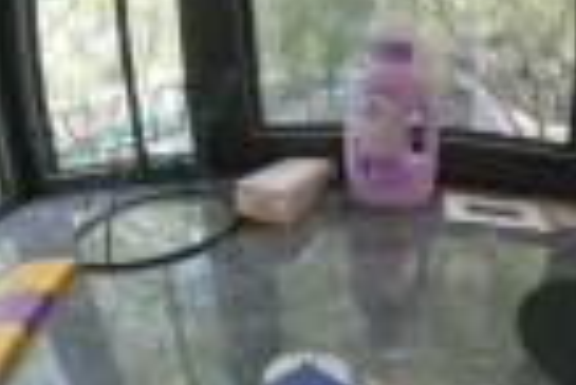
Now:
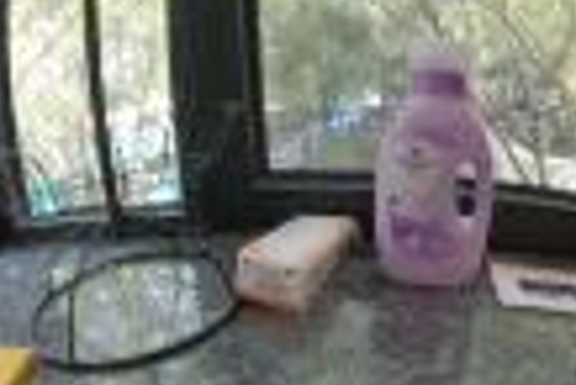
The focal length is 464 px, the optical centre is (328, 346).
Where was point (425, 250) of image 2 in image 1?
[384, 179]
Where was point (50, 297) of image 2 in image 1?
[84, 228]
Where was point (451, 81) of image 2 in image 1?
[400, 49]
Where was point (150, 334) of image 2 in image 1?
[168, 245]
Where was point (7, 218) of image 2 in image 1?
[38, 173]
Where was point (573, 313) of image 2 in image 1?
[509, 228]
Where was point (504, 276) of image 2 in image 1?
[454, 202]
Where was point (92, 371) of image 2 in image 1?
[123, 271]
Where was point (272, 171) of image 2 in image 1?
[266, 125]
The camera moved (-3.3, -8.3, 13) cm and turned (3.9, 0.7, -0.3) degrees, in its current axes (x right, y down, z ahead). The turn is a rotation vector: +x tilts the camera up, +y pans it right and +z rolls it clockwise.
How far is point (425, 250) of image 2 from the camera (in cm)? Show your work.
Same point in image 1: (384, 179)
Lens distortion: too large to triangulate
Estimated depth: about 48.3 cm
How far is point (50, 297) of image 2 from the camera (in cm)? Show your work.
Same point in image 1: (84, 228)
Lens distortion: too large to triangulate
Estimated depth: about 51.4 cm
